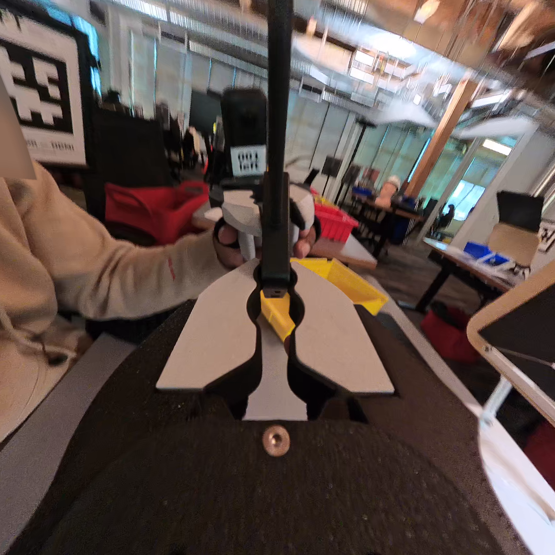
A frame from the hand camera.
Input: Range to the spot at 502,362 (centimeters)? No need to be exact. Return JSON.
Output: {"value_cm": 35}
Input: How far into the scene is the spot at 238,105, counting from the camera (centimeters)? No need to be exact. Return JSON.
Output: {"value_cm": 22}
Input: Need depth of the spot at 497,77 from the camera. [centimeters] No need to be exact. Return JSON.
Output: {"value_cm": 312}
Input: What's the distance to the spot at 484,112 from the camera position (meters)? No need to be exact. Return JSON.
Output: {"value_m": 3.67}
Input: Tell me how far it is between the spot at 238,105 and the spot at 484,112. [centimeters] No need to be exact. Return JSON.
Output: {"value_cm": 536}
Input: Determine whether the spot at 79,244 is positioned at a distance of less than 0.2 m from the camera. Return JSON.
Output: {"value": false}
